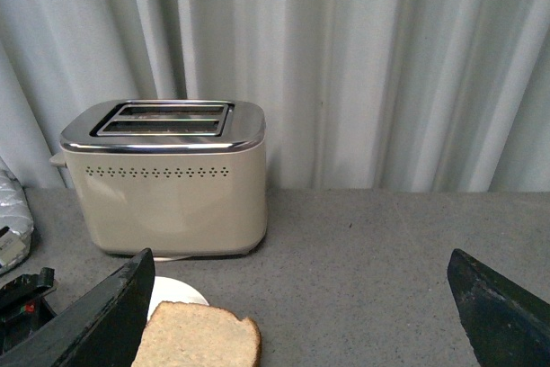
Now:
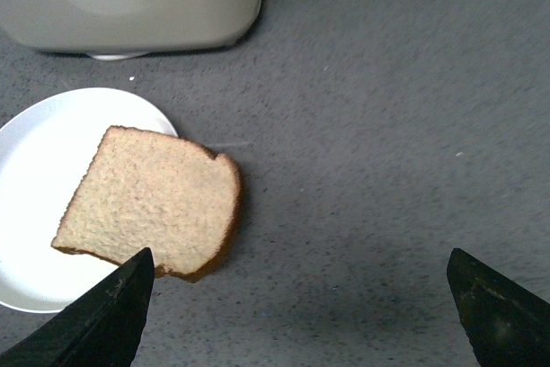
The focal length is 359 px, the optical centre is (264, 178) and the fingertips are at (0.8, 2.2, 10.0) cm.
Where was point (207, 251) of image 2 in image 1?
out of view
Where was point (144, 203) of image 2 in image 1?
[187, 353]
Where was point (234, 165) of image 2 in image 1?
[255, 324]
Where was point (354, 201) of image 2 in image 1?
[340, 358]
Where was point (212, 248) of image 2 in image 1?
out of view
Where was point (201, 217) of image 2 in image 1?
[232, 360]
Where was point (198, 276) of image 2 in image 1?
out of view
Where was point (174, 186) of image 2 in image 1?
[211, 340]
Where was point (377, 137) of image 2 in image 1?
[351, 313]
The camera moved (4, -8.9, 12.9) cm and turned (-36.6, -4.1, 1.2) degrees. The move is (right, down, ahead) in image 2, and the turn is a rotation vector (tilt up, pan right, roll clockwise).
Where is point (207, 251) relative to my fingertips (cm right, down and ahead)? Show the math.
Match in image 1: out of view, so can't triangulate
Estimated depth ≈ 23.4 cm
Right of the camera = (x − centre x) × depth / focal length = (207 − 264) × 23.4 / 359 = -3.7 cm
Down from the camera = (y − centre y) × depth / focal length = (251 − 178) × 23.4 / 359 = 4.8 cm
From the fingertips = (right, down, depth) − fingertips = (-3.7, 4.8, 23.4) − (0.8, 2.2, 10.0) = (-4.5, 2.6, 13.4) cm
Is that point where the fingertips would close? no
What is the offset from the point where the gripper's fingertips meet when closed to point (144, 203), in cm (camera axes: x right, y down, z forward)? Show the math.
Match in image 1: (187, 353)
Lens distortion: small
Corrected for the turn = (187, 353) rotated by (36.6, 4.1, -1.2) degrees = (221, 111)
Disparity in y = 111 − 203 = -92 px
Pixels from centre = 111 − 178 = -67 px
Depth = (focal length × move down − pixels from centre × move ahead) / disparity = (359 × (-8.9) − (-67) × 12.9) / (-92) = (-3195.1 − (-864.3)) / (-92) = -2330.8 / (-92) = 25.3 cm
Right of the camera = (x − centre x) × depth / focal length = (144 − 264) × 25.3 / 359 = -8.5 cm
Down from the camera = (y − centre y) × depth / focal length = (203 − 178) × 25.3 / 359 = 1.8 cm
From the fingertips = (right, down, depth) − fingertips = (-8.5, 1.8, 25.3) − (0.8, 2.2, 10.0) = (-9.3, -0.4, 15.3) cm
Is that point where the fingertips would close? no
